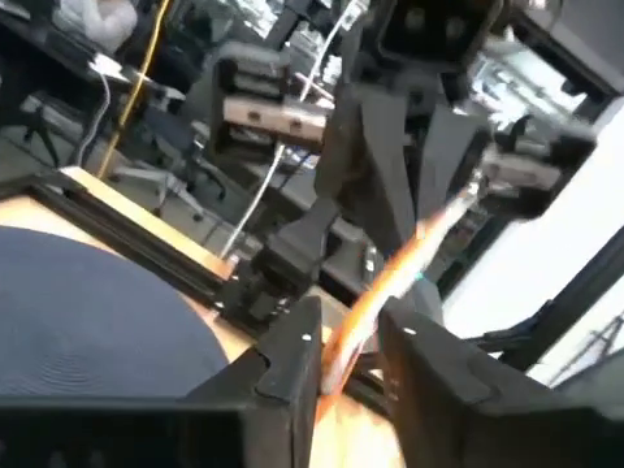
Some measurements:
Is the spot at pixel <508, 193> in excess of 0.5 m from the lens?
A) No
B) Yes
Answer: A
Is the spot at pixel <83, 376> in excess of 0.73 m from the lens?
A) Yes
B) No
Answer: B
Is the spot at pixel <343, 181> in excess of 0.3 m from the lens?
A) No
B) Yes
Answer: A
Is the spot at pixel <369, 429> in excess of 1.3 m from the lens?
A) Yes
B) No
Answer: B
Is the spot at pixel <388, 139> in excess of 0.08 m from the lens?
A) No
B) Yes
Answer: B
